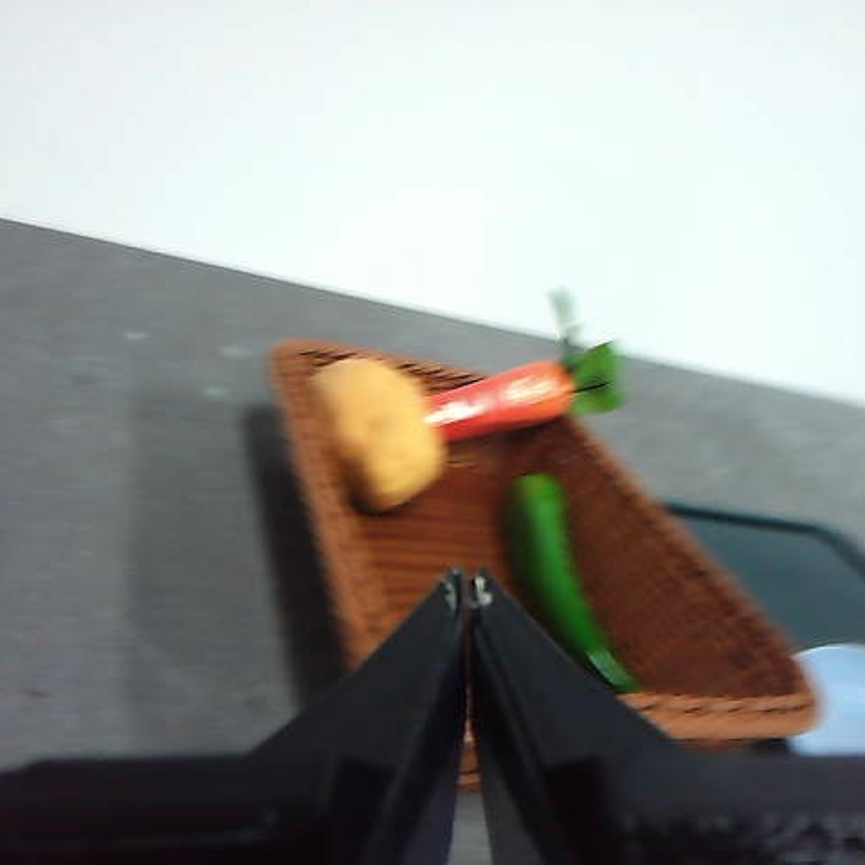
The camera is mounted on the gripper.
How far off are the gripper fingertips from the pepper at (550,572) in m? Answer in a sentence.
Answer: I estimate 0.258 meters.
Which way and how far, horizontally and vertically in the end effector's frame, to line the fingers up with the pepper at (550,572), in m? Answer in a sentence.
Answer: You'd move 0.039 meters right and 0.124 meters down.
